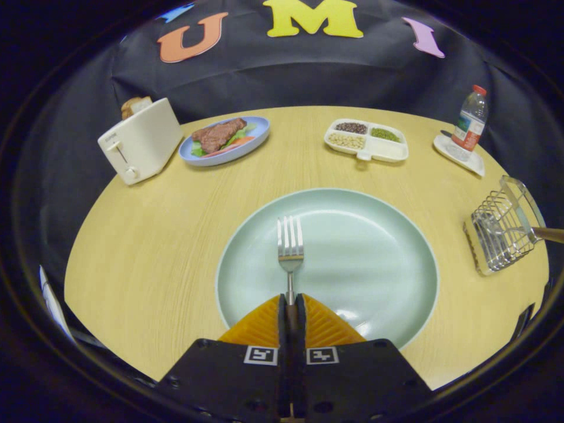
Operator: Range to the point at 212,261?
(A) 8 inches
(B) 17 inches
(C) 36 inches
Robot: A
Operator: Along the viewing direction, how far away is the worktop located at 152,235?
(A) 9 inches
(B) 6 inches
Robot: A
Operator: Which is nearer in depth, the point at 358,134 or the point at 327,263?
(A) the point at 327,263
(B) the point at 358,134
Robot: A
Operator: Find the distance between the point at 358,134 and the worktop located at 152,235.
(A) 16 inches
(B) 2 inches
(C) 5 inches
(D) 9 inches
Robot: A
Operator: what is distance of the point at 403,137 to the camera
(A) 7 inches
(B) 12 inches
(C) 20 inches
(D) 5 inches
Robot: B
